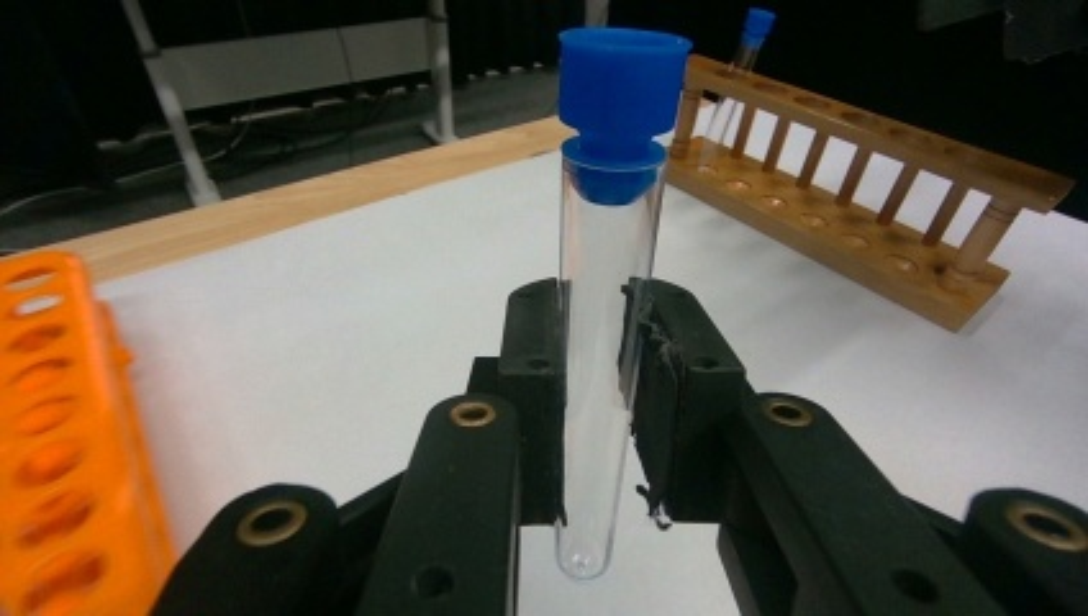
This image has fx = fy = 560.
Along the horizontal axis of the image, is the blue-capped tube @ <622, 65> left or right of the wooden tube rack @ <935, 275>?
Left
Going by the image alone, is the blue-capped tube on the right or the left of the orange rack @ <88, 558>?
Right
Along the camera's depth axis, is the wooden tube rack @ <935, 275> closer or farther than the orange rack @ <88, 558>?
Farther
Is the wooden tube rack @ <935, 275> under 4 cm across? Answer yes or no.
No
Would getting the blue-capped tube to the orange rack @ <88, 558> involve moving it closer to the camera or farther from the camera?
Farther
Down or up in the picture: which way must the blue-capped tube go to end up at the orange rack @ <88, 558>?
Down
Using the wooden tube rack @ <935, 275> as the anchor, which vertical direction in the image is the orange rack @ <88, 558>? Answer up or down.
Down
